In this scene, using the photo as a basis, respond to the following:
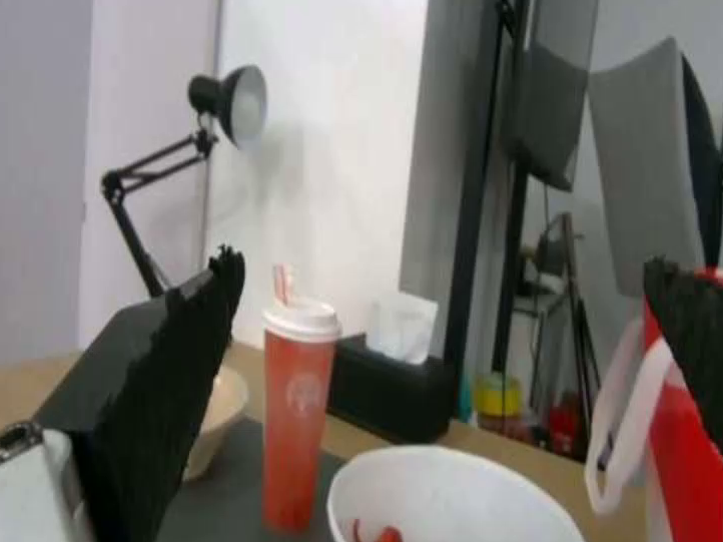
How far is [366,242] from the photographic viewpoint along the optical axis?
1.012m

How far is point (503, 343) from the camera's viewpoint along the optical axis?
1.526m

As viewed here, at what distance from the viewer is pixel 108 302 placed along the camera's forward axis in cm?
135.1

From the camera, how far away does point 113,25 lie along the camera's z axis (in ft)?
4.316

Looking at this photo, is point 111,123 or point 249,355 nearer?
point 249,355

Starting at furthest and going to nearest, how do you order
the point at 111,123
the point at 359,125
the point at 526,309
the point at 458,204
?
the point at 526,309, the point at 111,123, the point at 458,204, the point at 359,125

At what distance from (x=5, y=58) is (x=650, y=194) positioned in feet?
6.447

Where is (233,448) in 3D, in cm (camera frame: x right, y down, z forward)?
(-18.1, 19.0, 71.3)

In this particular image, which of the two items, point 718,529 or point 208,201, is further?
point 208,201

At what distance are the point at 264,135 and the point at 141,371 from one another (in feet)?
3.597

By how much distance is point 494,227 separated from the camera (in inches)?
54.28

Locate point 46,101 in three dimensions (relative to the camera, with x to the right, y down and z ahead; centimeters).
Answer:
(-77.7, -31.5, 127.5)

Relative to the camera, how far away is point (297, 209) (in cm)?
109.4

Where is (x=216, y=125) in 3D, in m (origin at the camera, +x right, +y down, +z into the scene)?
(-0.342, -0.260, 1.192)

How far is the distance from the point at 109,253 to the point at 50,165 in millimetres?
210

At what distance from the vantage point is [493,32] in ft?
3.224

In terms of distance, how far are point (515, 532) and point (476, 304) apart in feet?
2.757

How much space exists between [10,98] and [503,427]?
1285 millimetres

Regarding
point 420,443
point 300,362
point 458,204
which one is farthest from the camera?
point 458,204

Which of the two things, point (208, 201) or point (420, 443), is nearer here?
point (420, 443)

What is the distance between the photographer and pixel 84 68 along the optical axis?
1.342 m

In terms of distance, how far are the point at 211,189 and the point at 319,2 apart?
429 millimetres

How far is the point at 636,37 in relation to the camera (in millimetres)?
2703
